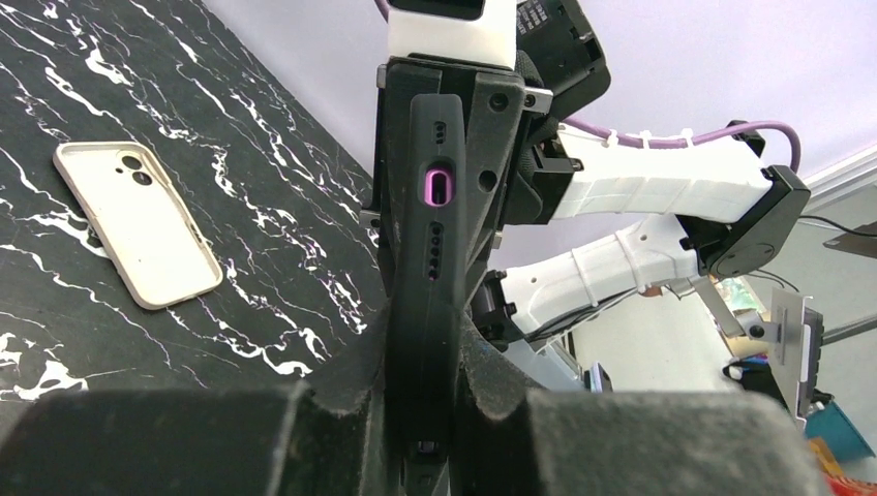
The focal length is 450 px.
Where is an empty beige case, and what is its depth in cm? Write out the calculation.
Location: (140, 222)
Opposite edges: (95, 142), (186, 299)
Size in the image = √((186 − 95)² + (299 − 142)²) = 181 px
Real size ≈ 15.4 cm
Depth = focal length × real size / size in the image = 450 × 15.4 / 181 = 38.3 cm
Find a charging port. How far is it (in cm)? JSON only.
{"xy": [440, 188], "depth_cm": 9.1}
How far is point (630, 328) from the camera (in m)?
2.92
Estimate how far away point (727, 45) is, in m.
0.59
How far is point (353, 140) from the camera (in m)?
0.71
